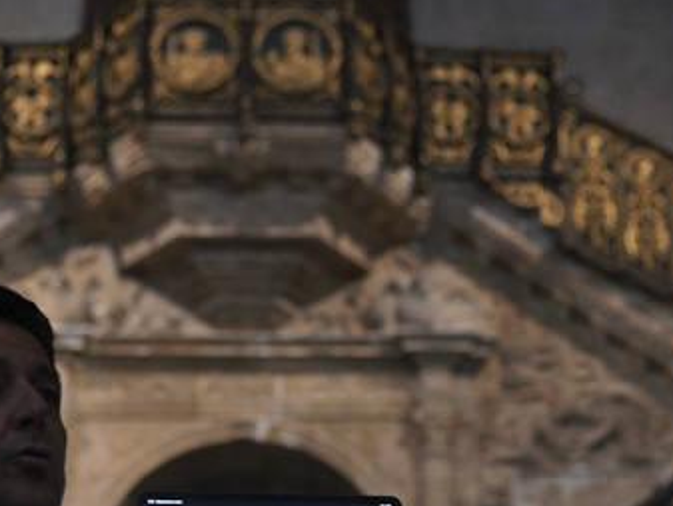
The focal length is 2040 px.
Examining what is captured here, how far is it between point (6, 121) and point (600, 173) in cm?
332

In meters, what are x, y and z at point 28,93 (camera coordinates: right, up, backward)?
(-1.70, 0.88, -11.22)

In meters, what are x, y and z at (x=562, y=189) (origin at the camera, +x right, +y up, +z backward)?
(1.25, 0.35, -11.37)

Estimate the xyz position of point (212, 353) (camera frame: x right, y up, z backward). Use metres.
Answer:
(-0.65, -0.52, -10.59)

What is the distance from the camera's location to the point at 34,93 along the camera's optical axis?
442 inches

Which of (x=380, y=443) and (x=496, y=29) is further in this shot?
(x=496, y=29)

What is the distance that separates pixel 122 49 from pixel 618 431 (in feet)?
10.7

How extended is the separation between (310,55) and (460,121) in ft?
4.00

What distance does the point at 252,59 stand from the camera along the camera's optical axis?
10.5 m

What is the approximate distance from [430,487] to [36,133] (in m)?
2.90

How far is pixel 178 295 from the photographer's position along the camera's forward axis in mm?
10758

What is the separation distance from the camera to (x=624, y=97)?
515 inches

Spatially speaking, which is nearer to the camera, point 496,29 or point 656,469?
point 656,469

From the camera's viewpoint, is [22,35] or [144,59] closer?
[144,59]

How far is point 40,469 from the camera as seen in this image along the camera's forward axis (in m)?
2.59

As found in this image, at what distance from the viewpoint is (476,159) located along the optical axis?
36.6 ft

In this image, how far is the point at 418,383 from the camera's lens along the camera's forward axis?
34.8 feet

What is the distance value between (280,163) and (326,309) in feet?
3.03

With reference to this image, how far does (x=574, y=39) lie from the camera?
1319cm

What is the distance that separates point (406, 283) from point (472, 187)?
27.4 inches

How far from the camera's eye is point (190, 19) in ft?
34.7
